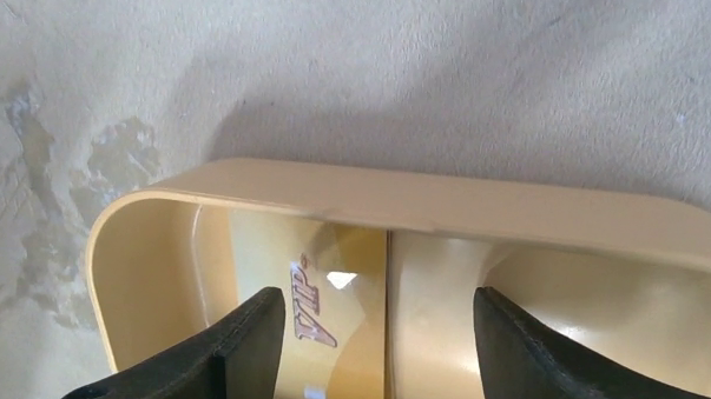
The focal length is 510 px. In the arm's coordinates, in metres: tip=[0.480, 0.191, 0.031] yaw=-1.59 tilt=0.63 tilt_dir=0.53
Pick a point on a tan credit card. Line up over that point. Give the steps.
Tan credit card: at (314, 258)
Spot straight below the gripper: (391, 283)
Offset right in the picture ≈ -0.026 m
Offset up in the picture ≈ 0.004 m
Picture right, in the arm's axes = (cos(yaw), sin(yaw)) = (cos(-1.59), sin(-1.59)) = (-0.019, -1.000)
Picture up, in the arm's axes = (-sin(yaw), cos(yaw)) = (1.000, -0.019)
Move = offset right · picture right + offset up · picture up = -0.026 · (-0.019, -1.000) + 0.004 · (1.000, -0.019) = (0.004, 0.026) m
New position = tip + move = (0.480, 0.191) + (0.004, 0.026) = (0.484, 0.217) m
Distance to move = √(0.004² + 0.026²) = 0.026 m
Already lined up (within 0.02 m)? 0.026 ≥ 0.02, so no
